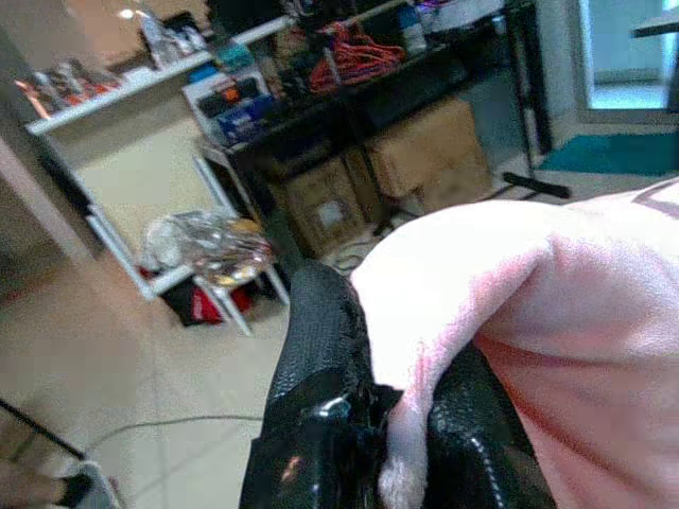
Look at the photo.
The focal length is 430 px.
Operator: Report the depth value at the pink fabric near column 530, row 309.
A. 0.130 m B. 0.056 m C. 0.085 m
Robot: C.
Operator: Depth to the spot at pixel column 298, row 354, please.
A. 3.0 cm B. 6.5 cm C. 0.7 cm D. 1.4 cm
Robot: B.
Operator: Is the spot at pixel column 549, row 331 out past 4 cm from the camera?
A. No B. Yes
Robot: B.
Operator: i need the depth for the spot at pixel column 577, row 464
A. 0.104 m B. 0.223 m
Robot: A.
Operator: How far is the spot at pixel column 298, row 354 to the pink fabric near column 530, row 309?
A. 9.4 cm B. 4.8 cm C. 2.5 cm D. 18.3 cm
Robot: B.
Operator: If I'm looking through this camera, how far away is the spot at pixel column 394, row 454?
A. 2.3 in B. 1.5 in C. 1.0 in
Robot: A.
